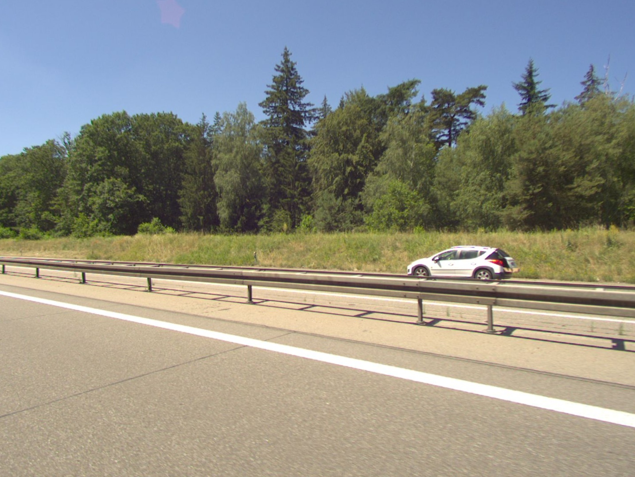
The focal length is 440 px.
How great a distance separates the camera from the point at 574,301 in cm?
608

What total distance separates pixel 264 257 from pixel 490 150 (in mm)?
21453

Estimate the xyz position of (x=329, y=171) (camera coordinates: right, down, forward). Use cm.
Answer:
(131, -801, 5430)

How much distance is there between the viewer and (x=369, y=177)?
186 ft

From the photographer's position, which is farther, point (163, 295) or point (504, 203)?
point (504, 203)

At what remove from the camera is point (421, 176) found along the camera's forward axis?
46270mm

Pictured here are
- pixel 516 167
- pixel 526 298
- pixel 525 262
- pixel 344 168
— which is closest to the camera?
pixel 526 298

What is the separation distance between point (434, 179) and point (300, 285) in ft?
149

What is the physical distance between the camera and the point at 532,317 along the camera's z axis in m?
8.34

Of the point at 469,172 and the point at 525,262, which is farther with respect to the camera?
the point at 469,172

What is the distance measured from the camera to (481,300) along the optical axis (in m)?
6.73

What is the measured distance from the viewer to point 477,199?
40.1 m

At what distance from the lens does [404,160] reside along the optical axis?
44.4 m

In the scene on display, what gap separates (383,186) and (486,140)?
1130 centimetres

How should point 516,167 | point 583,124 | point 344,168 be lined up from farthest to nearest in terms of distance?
point 344,168 > point 516,167 > point 583,124

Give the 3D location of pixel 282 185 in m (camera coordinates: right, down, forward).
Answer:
(-5.12, -7.36, 62.77)

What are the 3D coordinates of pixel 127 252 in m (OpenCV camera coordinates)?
(-21.51, 1.58, 48.16)

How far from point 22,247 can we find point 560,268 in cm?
7838

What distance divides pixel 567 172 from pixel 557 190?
1.83 m

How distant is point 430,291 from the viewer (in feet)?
23.6

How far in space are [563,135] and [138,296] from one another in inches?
1489

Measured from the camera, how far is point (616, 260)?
23409mm

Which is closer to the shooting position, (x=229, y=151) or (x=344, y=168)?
(x=344, y=168)
